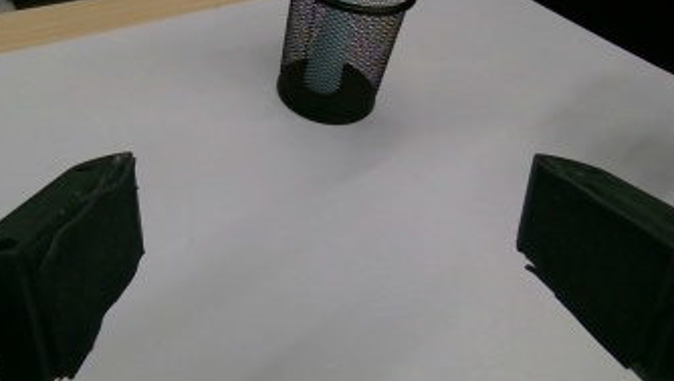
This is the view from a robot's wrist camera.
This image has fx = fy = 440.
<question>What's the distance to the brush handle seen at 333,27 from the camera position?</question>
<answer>Approximately 28.1 cm.</answer>
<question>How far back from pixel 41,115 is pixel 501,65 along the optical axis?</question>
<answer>Looks like 17.2 cm.</answer>
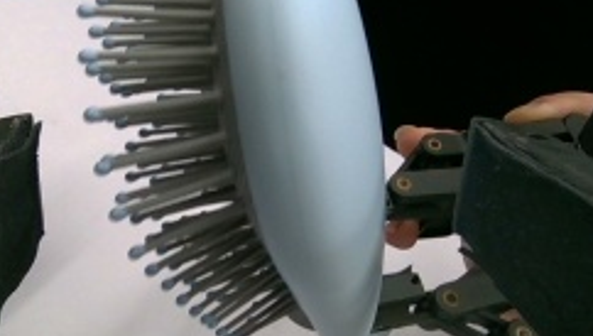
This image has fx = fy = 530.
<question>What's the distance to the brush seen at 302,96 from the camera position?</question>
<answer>Approximately 8.3 cm.</answer>
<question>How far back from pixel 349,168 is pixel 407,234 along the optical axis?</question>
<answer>Looks like 13.0 cm.</answer>
